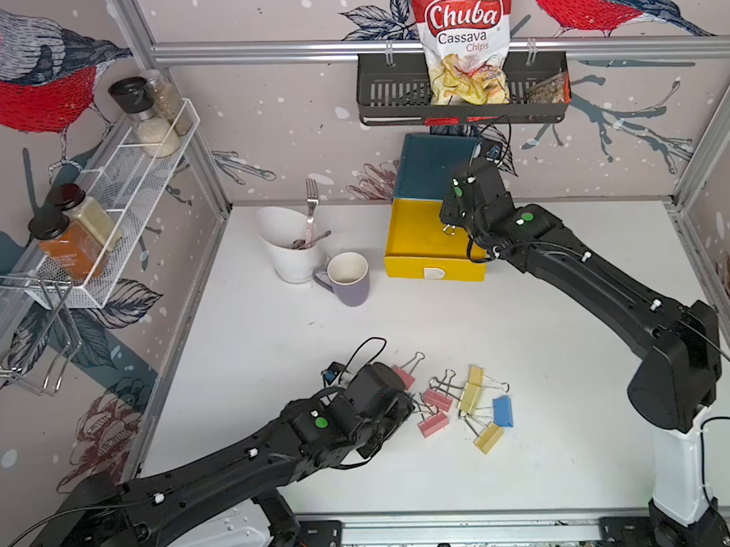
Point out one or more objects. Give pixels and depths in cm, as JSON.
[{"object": "pink binder clip", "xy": [427, 426], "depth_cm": 86.1}, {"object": "purple mug", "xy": [347, 273], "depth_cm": 101.5}, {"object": "small clear spice jar", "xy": [171, 107], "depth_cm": 87.4}, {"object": "white wire spice shelf", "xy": [134, 163], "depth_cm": 86.5}, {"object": "black lid spice jar", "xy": [156, 136], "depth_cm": 84.2}, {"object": "metal fork", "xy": [312, 188], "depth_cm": 104.0}]
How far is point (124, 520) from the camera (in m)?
0.437
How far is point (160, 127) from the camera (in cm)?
85.0
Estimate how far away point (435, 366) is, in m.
0.942
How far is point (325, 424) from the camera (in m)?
0.591
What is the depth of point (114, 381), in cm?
87.3
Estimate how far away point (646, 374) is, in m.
0.510
